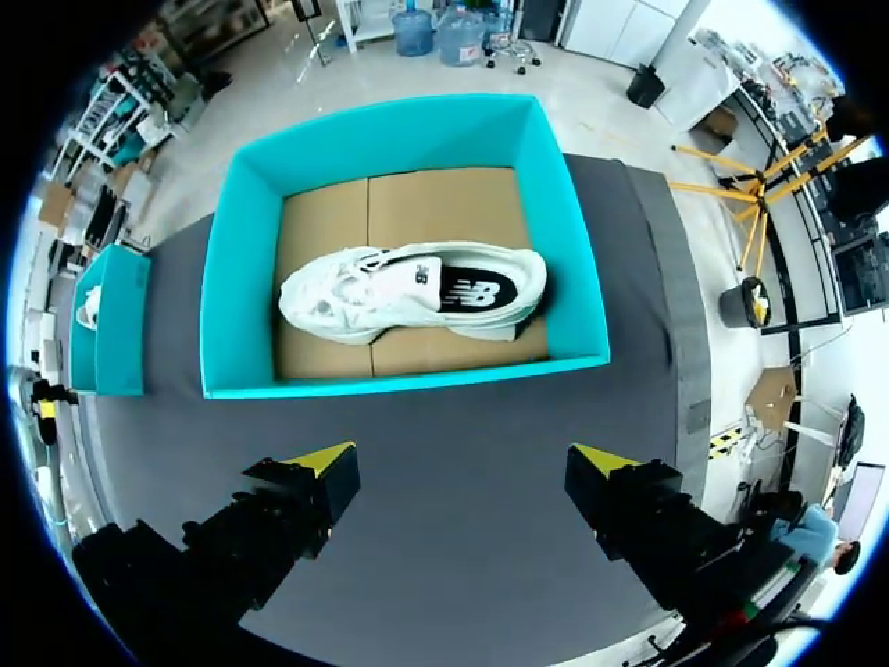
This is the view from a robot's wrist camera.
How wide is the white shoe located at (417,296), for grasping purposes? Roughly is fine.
about 75 millimeters

